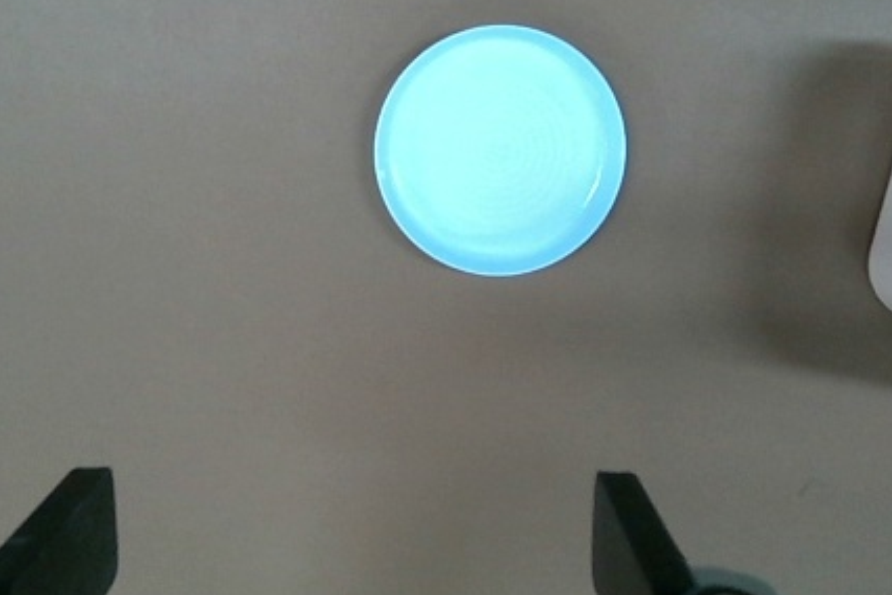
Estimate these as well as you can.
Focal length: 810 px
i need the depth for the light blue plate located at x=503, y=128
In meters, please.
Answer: Approximately 0.611 meters
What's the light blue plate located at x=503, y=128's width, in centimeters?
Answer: Approximately 18.5 centimeters
